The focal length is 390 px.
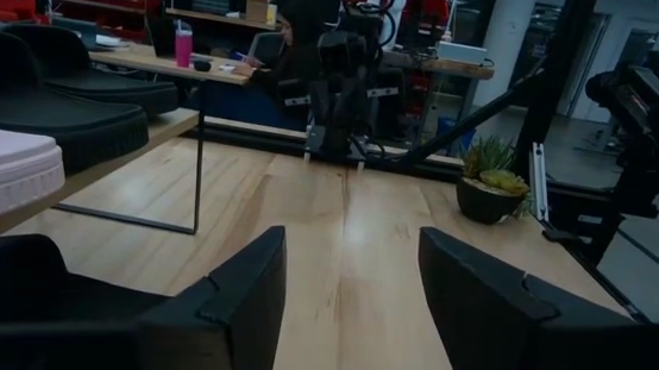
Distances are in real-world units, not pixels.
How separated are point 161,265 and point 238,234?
10.1 cm

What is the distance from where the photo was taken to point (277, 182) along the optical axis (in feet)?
2.108

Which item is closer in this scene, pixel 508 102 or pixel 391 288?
pixel 391 288

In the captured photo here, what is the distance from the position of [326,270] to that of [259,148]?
432 mm

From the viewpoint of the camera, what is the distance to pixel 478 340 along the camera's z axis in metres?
0.076

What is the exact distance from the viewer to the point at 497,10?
4.379 metres

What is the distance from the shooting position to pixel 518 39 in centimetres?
445.5

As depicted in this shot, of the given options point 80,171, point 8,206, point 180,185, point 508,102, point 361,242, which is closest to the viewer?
point 8,206

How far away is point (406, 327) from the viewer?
36.4 cm

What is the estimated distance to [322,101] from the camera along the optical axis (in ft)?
1.843

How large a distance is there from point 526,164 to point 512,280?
2.465 ft

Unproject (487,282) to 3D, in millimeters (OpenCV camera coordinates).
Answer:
(30, 18, 74)

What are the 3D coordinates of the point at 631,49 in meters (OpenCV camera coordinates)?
(3.459, -1.559, 4.451)

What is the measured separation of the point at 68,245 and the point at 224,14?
4.869m

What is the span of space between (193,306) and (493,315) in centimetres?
5.3

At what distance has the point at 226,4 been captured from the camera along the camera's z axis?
4.642 m

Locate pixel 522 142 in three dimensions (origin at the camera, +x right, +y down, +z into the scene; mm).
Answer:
(371, -83, 745)

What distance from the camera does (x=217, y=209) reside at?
516mm

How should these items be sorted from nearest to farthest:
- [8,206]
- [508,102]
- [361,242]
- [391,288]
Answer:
[8,206], [391,288], [361,242], [508,102]

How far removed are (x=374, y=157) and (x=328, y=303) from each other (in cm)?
46.0

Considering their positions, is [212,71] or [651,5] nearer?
[212,71]

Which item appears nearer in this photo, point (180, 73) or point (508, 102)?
point (508, 102)

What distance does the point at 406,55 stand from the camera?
97.67 inches
